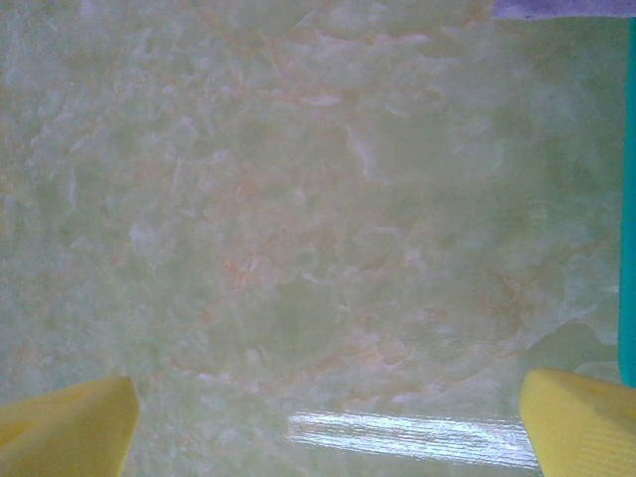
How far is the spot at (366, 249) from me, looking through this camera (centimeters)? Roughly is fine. Approx. 27 cm
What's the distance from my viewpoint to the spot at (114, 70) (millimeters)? Approx. 358 mm
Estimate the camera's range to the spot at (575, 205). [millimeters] Approx. 220 mm
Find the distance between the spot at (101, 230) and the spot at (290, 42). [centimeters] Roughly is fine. Approx. 26 cm
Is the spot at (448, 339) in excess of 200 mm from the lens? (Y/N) Y
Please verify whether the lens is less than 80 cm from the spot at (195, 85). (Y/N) Y
